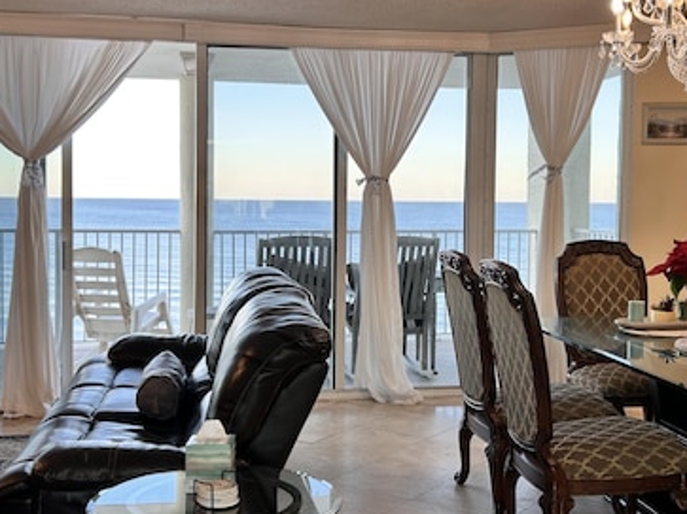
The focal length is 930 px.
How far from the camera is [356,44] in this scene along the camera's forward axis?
5846 mm

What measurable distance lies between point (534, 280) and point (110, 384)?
3.09m

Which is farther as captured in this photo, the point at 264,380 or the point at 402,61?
the point at 402,61

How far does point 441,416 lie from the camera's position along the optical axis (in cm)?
559

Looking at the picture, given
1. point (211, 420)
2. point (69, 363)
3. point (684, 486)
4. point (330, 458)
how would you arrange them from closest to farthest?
1. point (211, 420)
2. point (684, 486)
3. point (330, 458)
4. point (69, 363)

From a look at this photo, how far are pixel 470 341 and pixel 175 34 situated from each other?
111 inches

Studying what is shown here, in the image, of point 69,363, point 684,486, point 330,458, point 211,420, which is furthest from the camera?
point 69,363

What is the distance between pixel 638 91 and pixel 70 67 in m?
3.45

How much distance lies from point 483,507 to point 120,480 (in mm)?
1914

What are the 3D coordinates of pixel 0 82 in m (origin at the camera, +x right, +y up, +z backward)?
(-2.03, 1.04, -5.48)

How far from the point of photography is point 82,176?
5.74 meters

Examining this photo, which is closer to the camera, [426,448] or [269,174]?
[426,448]

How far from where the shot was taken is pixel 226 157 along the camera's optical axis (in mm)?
5947

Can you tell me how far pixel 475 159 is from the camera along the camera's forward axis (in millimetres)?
6109

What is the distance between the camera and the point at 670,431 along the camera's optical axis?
3495 mm

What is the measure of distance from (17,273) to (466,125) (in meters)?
2.97

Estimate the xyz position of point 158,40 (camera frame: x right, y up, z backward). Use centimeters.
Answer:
(-112, 131, -560)

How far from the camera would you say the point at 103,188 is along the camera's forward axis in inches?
233

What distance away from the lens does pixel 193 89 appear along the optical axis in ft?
19.5

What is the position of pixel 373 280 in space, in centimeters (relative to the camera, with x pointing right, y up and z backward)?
(19, -15, -592)

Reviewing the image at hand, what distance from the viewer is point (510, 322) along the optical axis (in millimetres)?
3317

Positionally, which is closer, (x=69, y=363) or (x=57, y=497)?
(x=57, y=497)

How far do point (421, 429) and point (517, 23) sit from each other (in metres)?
2.47
